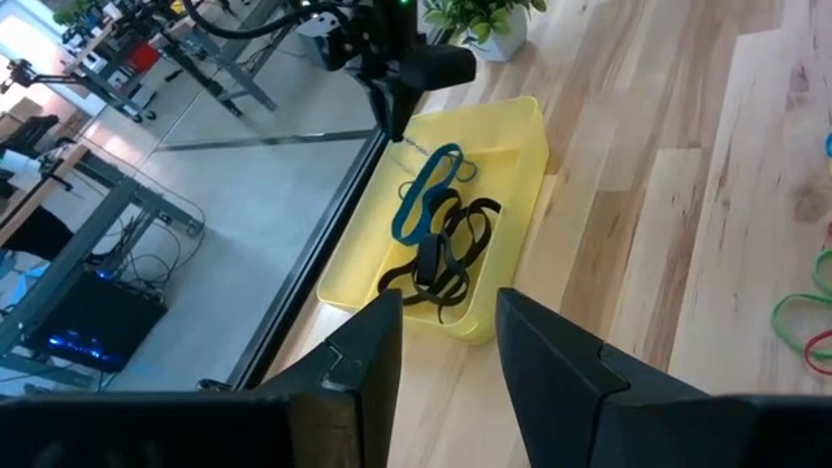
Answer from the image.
hand lateral shift for the shallow translucent yellow plastic bin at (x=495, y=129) ... right: 7.7 cm
forward reach from the fingertips to the shallow translucent yellow plastic bin ... 40.2 cm
